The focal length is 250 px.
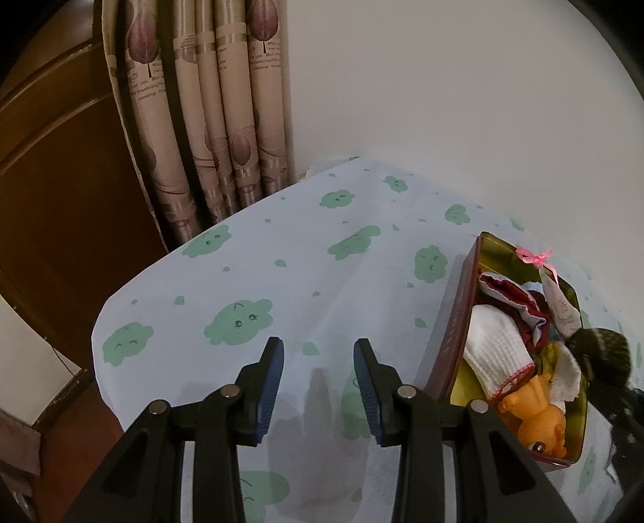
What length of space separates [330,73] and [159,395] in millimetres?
644

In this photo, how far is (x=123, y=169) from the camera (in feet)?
1.178

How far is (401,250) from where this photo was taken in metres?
0.286

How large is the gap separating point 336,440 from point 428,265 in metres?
0.219

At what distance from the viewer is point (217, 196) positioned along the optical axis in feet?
1.948

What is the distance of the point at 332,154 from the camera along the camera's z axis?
1.902 feet

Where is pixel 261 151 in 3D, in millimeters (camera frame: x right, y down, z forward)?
(-156, -346, 611)

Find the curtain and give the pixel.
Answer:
(258,60)

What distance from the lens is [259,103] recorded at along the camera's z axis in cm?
51.3

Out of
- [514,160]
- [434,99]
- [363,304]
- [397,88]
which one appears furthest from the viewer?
[397,88]

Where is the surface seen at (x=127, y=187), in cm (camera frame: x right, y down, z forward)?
(-40.6, -19.0, 39.0)

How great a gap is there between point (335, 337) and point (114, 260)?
0.562m

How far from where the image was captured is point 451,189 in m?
0.416

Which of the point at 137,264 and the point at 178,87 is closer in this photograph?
the point at 178,87

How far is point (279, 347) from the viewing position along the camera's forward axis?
4.37 inches

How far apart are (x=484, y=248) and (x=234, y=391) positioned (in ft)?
1.019

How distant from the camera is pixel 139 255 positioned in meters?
0.489

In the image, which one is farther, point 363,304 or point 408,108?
point 408,108
